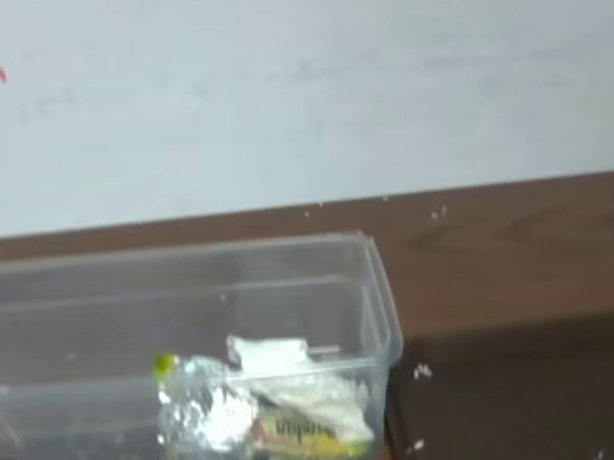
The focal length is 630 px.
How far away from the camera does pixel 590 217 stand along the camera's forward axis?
0.624 m

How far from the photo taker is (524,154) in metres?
0.682

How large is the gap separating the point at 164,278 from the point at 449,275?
10.04 inches

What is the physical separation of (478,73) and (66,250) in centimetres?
45.2

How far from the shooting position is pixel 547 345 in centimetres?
45.9

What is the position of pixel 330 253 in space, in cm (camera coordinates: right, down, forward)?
(1.7, 1.7, 42.8)

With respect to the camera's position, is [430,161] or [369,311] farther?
[430,161]

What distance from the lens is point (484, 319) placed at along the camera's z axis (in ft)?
1.628

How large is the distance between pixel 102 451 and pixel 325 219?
36.1cm

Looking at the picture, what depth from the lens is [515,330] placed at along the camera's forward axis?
467 millimetres

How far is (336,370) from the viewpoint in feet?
1.061

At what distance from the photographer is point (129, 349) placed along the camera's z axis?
460 mm

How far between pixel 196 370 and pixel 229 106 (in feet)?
1.053

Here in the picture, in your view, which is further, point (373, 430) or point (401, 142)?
point (401, 142)

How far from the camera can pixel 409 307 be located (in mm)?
515

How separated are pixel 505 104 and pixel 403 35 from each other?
0.134m

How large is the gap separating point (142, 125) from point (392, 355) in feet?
1.307

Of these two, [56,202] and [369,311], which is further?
[56,202]

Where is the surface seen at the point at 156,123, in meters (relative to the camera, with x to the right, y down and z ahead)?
(-0.147, -0.104, 0.626)

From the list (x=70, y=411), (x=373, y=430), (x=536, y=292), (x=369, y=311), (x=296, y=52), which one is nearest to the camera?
(x=70, y=411)

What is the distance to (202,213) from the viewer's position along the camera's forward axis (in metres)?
0.677

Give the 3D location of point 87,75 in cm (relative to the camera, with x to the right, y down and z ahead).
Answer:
(-20.4, -14.3, 59.8)

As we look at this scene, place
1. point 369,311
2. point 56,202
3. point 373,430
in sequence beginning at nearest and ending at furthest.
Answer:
point 373,430, point 369,311, point 56,202
